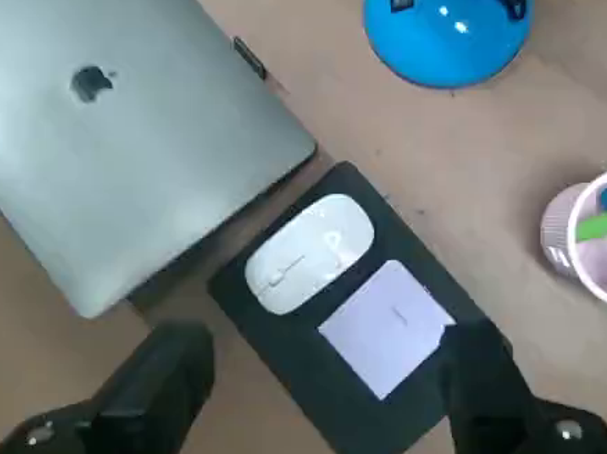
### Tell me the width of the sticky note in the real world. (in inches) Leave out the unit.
3.4

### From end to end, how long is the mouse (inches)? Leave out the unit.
4.5

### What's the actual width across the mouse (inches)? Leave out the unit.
2.3

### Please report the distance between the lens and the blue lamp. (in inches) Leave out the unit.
17.3

